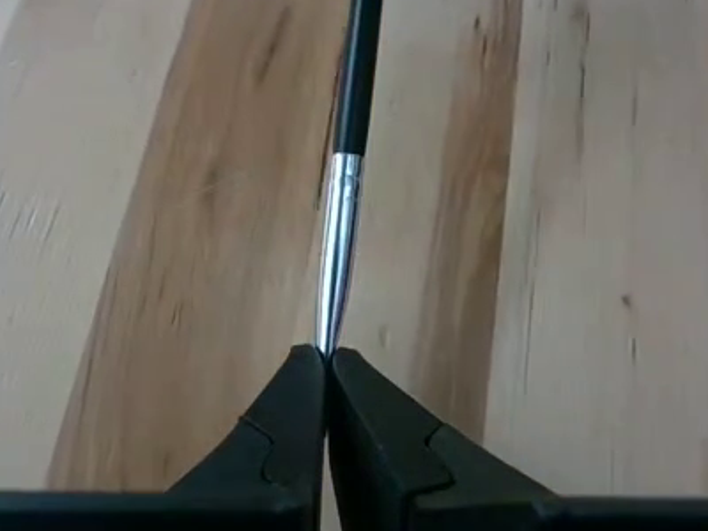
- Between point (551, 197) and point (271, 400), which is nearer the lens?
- Point (271, 400) sits closer.
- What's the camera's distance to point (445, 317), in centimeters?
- Close to 13cm.
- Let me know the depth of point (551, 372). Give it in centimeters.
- Maybe 13cm.
